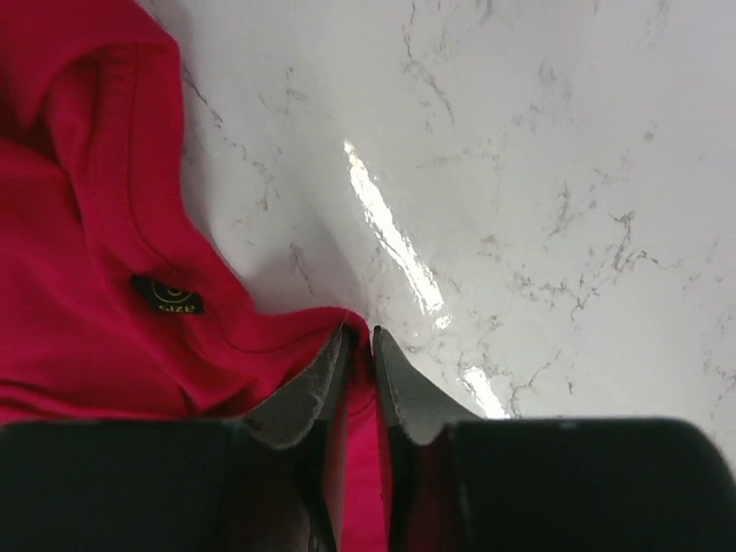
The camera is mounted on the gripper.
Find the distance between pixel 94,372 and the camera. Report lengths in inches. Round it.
approx. 6 in

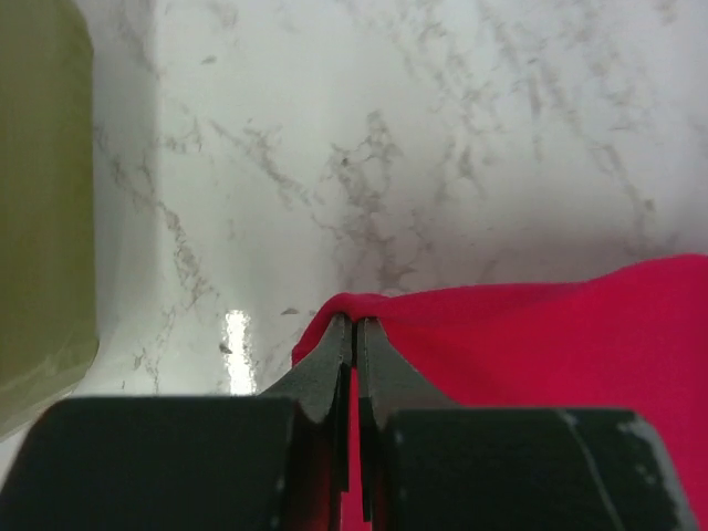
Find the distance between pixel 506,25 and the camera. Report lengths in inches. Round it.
approx. 16 in

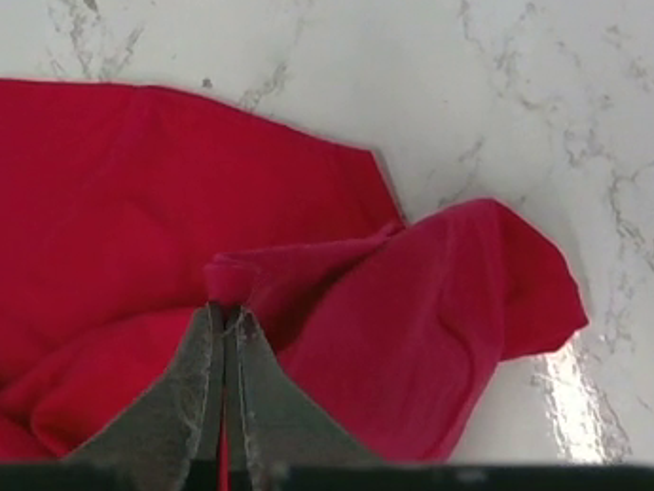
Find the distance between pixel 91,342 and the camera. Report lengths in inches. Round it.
approx. 15 in

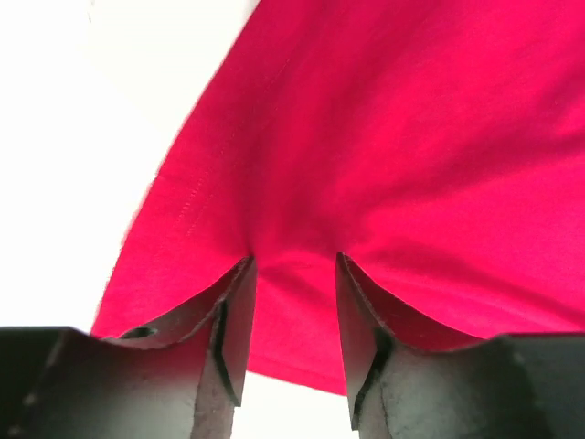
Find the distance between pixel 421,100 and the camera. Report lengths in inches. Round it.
approx. 5 in

